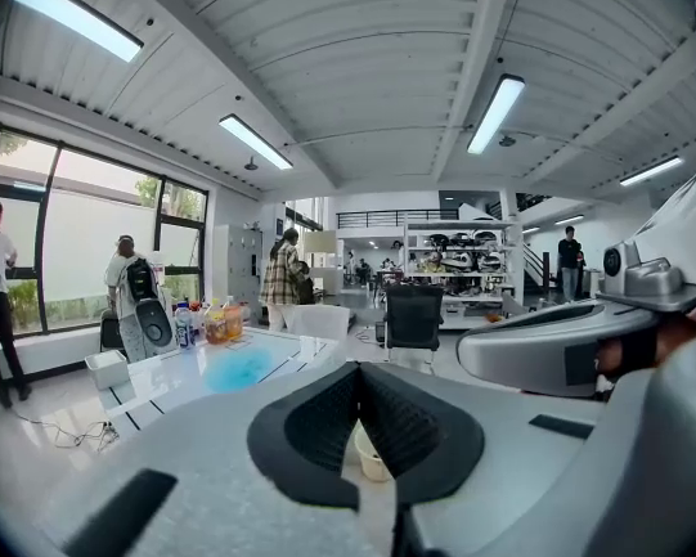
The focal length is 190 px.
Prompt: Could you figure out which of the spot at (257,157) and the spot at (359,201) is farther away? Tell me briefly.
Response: It's the spot at (359,201).

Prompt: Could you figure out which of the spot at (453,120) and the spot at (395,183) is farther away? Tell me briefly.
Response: It's the spot at (395,183).

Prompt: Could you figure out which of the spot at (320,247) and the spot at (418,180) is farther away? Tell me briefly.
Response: It's the spot at (320,247).

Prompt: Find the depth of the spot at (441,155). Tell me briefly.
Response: Estimated at 2.38 metres.

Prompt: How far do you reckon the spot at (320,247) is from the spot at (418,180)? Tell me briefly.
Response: Somewhere around 3.13 metres.

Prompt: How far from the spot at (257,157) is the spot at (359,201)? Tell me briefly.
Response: I get 2.96 metres.

